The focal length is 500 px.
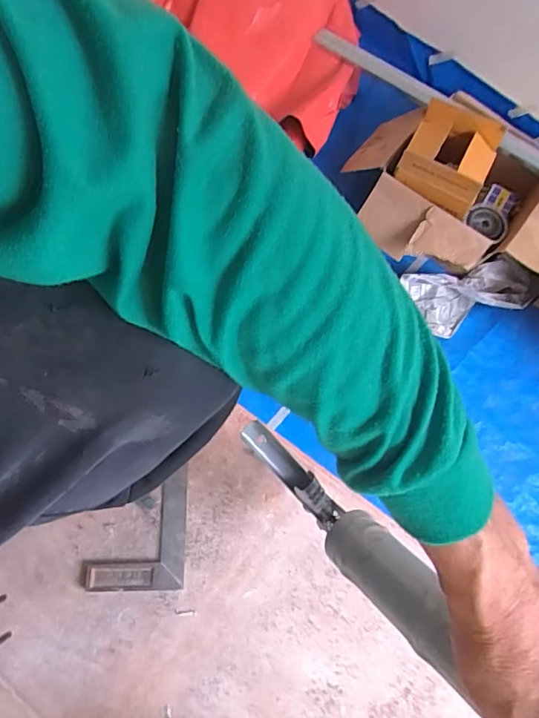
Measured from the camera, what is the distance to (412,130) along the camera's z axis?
124.0cm

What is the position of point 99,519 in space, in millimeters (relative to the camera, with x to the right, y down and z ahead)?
(-189, 179, 554)

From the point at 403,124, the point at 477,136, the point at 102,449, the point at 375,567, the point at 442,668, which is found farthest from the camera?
the point at 403,124

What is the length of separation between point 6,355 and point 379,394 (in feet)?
0.528

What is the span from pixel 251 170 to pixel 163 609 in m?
0.492

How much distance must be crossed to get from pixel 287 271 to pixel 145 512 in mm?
443

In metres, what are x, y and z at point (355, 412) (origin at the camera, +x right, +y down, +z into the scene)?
(0.037, 0.023, 0.214)

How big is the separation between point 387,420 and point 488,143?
120.8 centimetres

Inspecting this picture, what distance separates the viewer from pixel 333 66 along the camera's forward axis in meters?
1.331

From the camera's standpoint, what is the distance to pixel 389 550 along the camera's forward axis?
0.401 metres

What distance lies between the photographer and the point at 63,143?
149mm

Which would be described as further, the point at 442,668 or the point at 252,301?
the point at 442,668

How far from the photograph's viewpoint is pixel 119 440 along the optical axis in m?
0.229

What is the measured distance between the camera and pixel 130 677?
1.655 feet

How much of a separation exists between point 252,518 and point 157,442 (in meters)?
0.340

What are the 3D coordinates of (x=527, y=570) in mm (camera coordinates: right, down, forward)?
(130, 107, 251)

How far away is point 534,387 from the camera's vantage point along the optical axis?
1.280m

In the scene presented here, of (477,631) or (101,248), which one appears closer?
(101,248)

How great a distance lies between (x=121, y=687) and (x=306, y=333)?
1.592 ft

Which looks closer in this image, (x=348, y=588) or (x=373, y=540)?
(x=373, y=540)

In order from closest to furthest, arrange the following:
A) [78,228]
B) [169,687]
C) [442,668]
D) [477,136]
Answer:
[78,228] → [442,668] → [169,687] → [477,136]

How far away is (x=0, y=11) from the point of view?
0.446 ft

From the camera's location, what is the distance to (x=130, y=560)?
1.764ft
